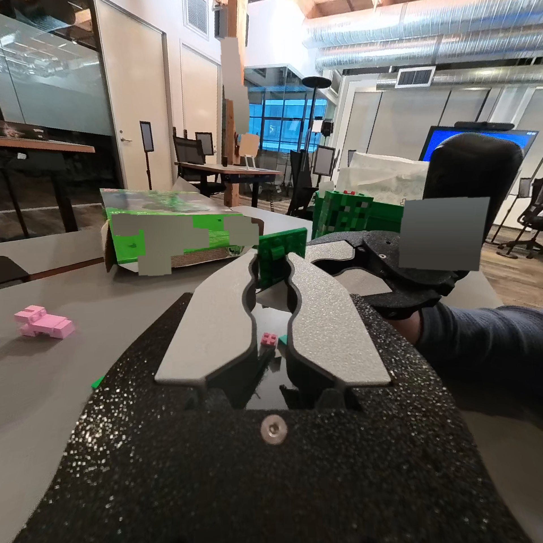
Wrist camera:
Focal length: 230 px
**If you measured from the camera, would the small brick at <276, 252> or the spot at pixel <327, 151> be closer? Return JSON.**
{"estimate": "small brick at <276, 252>"}

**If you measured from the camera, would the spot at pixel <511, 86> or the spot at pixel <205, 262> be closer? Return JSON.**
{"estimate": "spot at pixel <205, 262>"}

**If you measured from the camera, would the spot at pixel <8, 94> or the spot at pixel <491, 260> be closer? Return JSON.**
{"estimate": "spot at pixel <8, 94>"}

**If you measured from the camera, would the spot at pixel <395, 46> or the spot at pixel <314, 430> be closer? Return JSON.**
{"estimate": "spot at pixel <314, 430>"}

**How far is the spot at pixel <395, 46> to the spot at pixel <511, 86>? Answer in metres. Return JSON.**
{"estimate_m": 2.30}

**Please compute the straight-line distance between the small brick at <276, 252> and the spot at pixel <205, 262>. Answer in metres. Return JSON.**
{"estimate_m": 0.30}

